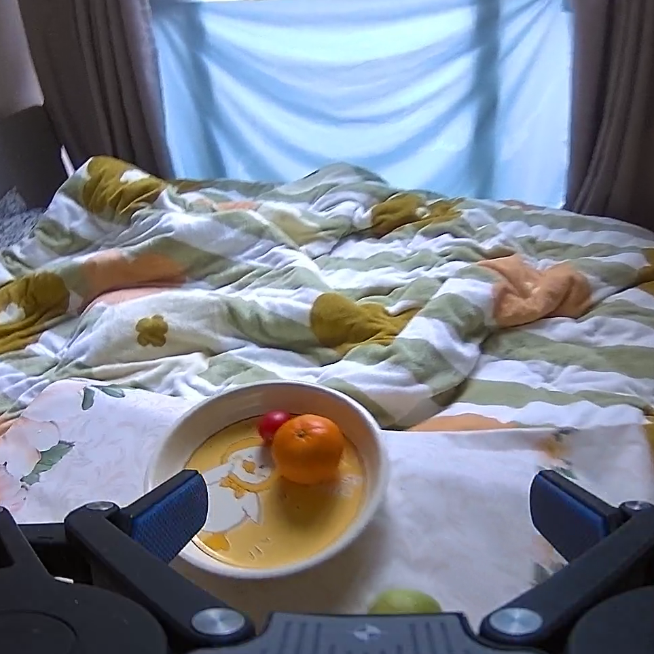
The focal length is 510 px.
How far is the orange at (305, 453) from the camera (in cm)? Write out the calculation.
True size ≈ 5.5 cm
Endpoints: (299, 483), (314, 415)
Apparent size = √((314 − 299)² + (483 − 415)²) = 70 px
Depth = focal length × true size ÷ apparent size = 510 × 5.5 ÷ 70 = 40.1 cm
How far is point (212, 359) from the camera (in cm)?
84.1
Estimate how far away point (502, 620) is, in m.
0.06
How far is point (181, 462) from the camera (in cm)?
41.8
